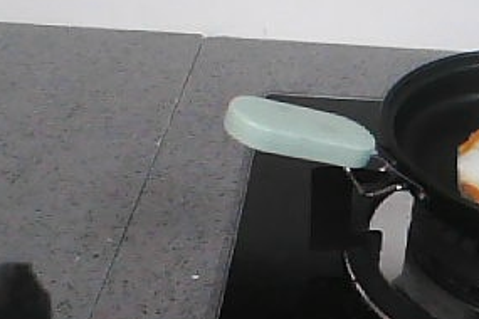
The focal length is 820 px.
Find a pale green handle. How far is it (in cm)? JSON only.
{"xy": [279, 128], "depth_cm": 32.2}
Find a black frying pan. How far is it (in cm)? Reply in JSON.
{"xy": [454, 94], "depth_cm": 45.0}
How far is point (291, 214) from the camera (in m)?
0.468
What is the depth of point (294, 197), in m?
0.481
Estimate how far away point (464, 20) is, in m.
0.656
